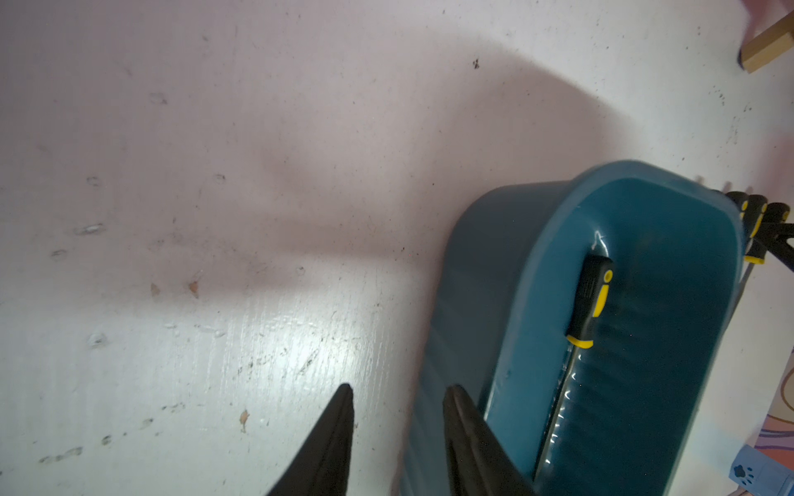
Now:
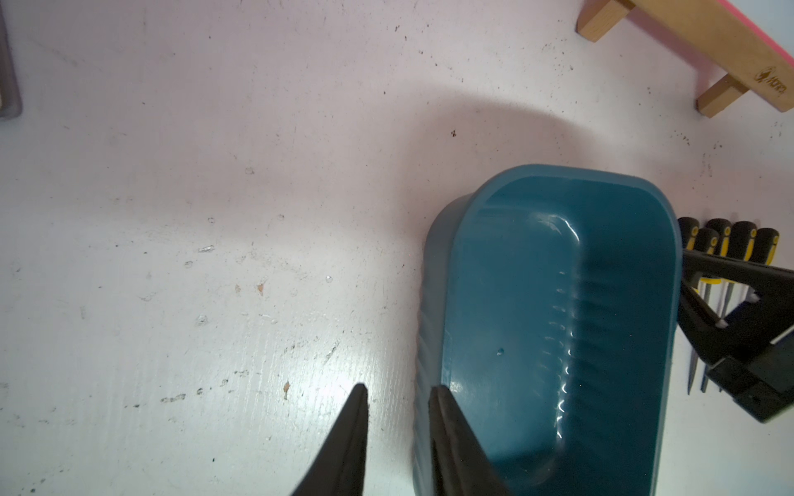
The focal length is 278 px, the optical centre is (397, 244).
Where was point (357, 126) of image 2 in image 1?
[340, 38]
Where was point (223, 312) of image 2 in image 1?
[134, 326]
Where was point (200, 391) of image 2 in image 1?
[107, 440]
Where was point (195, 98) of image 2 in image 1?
out of view
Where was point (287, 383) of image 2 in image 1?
[244, 413]
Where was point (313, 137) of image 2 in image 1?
[267, 48]
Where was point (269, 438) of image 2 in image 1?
[222, 482]
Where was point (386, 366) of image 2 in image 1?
[378, 376]
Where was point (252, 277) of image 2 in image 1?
[178, 272]
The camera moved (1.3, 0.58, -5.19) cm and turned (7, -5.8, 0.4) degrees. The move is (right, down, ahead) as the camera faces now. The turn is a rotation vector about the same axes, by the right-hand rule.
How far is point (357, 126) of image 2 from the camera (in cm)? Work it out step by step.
Match in image 1: (340, 38)
Lens distortion: small, but non-square pixels can throw off triangulation
Depth: about 17.4 cm
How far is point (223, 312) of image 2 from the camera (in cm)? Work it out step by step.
Match in image 1: (134, 326)
Lens distortion: small
Without the rotation = (134, 326) rotated by (-7, 5.8, -0.4) degrees = (174, 357)
Parallax in x = 174 - 223 = -49 px
Pixels from centre = 174 - 397 = -223 px
Depth = (focal length * move right - pixels from centre * move ahead) / parallax = (278 * 1.3 - (-223) * (-5.19)) / (-49) = (361.4 - 1157.37) / (-49) = -795.97 / (-49) = 16.2 cm
